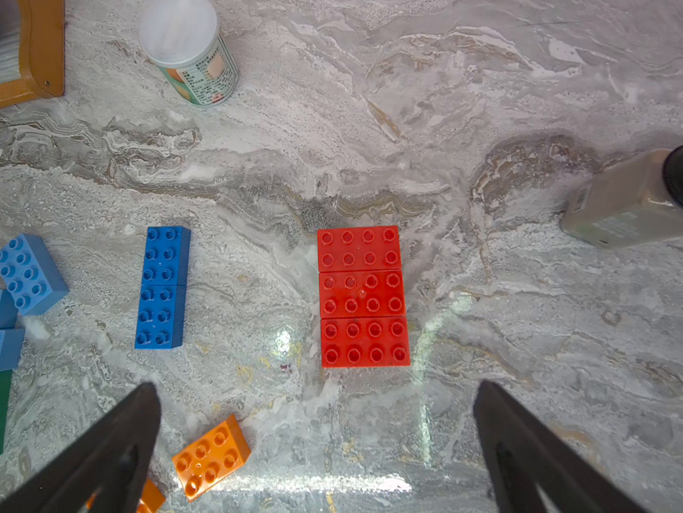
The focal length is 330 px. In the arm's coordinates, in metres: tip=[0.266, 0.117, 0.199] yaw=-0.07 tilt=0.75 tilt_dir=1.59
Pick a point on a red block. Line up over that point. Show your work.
Red block: pixel (357, 341)
Where the gripper would land: (331, 353)
Gap right in the picture ≈ 0.019 m
Gap up in the picture ≈ 0.007 m
Picture right, in the arm's axes = (cos(yaw), sin(yaw)) = (cos(-0.07), sin(-0.07)) = (0.998, -0.070)
Picture up, in the arm's axes = (-sin(yaw), cos(yaw)) = (0.070, 0.998)
Move = gap right × picture right + gap up × picture up = 0.019 × (0.998, -0.070) + 0.007 × (0.070, 0.998) = (0.019, 0.006) m
Goal = tip + move = (0.266, 0.117) + (0.019, 0.006) = (0.285, 0.123) m
Length of the move = √(0.019² + 0.006²) = 0.01992 m
Lined up before moving (within 0.02 m)? 0.01992 < 0.02, so yes
